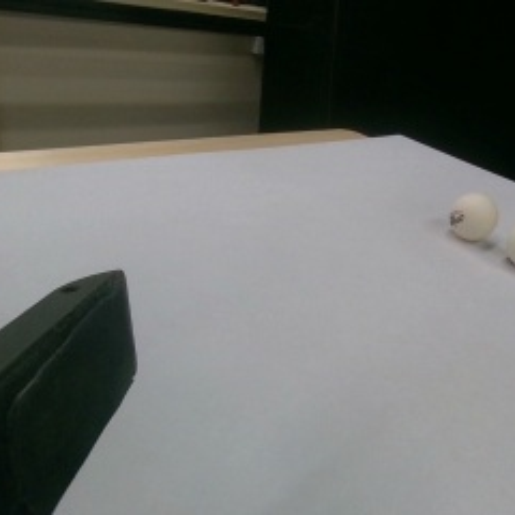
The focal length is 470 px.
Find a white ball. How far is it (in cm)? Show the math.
Pixel: (475, 215)
Edge pixels: (451, 216), (496, 216)
Size in pixels = 496 - 451 = 45 px
Physical size ≈ 3.6 cm
Distance = focal length · physical size / size in pixels = 470 · 3.6 / 45 = 37.6 cm
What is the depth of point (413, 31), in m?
1.101
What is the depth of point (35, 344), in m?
0.062
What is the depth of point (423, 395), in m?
0.231
